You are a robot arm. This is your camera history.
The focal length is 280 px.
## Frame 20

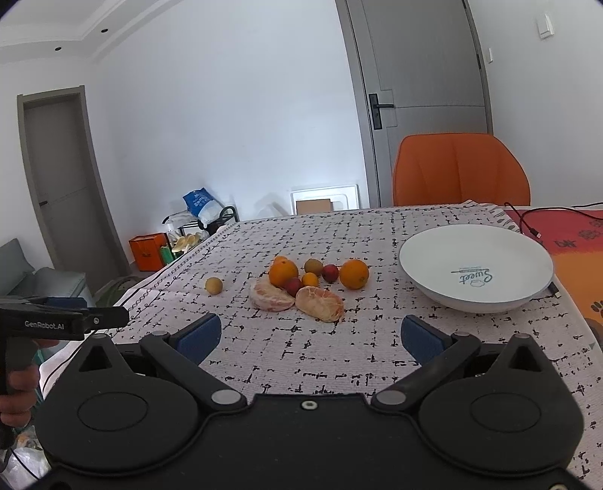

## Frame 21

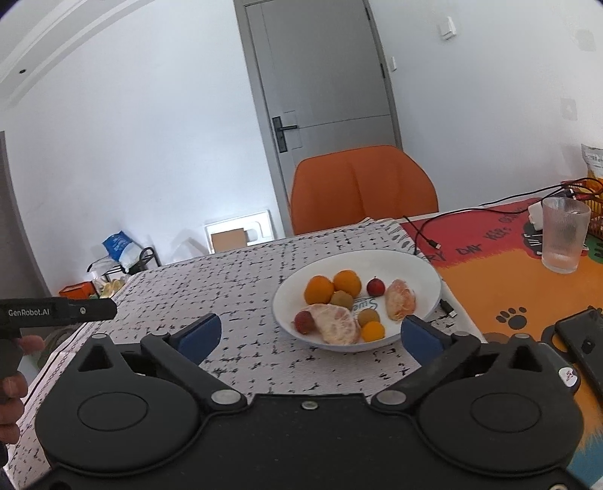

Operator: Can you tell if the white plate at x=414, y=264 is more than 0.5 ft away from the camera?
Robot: yes
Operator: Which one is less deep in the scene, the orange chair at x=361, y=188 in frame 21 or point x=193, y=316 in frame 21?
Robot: point x=193, y=316 in frame 21
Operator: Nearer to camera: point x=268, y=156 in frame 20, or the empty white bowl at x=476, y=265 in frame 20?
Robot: the empty white bowl at x=476, y=265 in frame 20
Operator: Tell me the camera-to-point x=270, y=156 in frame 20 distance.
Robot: 6 ft
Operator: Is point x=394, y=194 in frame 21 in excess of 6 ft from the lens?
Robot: no
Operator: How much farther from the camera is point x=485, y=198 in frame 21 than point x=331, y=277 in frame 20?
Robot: 2 ft
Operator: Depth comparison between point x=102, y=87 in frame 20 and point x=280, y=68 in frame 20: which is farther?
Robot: point x=102, y=87 in frame 20
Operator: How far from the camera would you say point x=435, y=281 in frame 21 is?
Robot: 1 ft
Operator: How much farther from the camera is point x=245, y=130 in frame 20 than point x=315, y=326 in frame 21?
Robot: 5 ft
